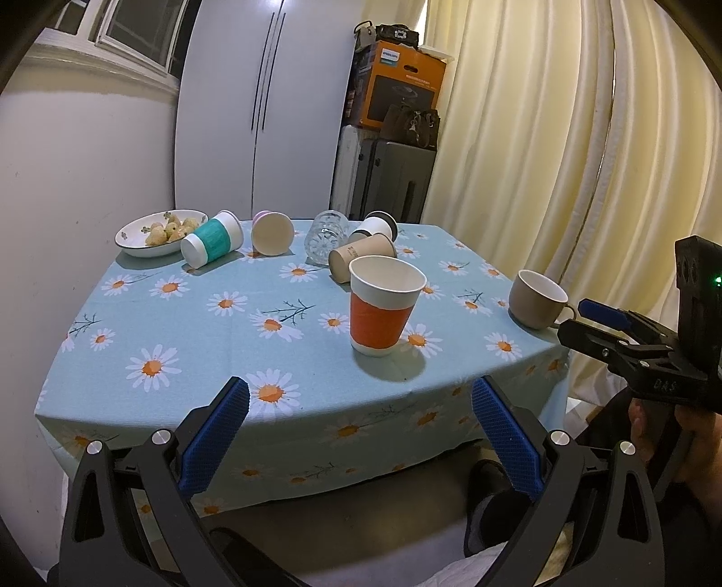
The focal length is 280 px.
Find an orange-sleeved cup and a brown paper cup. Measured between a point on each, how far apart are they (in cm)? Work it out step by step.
Orange-sleeved cup: at (392, 280), depth ≈ 30.0 cm
Brown paper cup: at (372, 245), depth ≈ 41.3 cm
Difference across the image ≈ 6.4 cm
Depth difference = 41.3 - 30.0 = 11.3 cm
Distance = sqrt(difference across the image^2 + depth difference^2) = sqrt(6.4^2 + 11.3^2) = 13.0 cm
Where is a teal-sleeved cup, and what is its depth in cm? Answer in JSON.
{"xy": [216, 237], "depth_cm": 38.5}
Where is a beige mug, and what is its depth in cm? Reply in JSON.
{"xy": [537, 300], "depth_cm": 36.6}
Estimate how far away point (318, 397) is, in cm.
24.3
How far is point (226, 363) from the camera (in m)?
0.254
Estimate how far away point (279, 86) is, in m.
1.189
